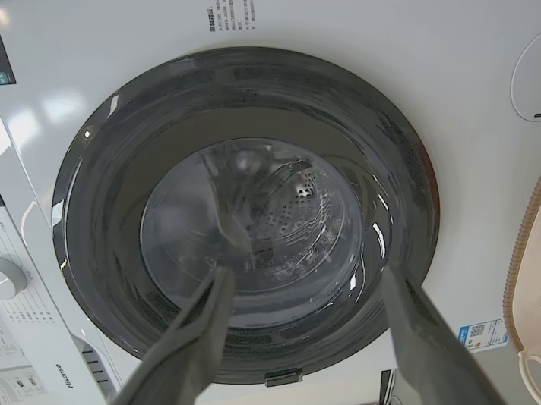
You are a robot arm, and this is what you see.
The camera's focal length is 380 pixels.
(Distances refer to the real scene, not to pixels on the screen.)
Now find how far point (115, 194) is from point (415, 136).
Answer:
37.9 cm
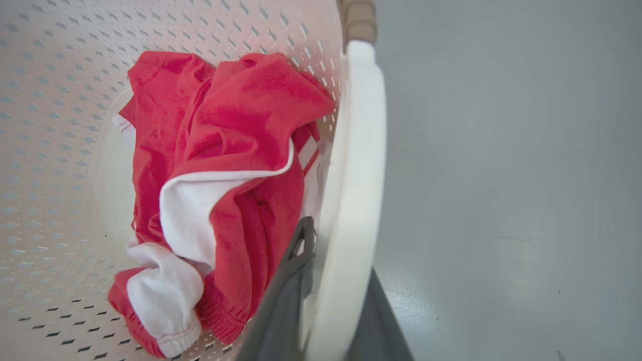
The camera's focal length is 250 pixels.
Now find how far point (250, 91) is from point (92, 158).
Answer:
18.4 cm
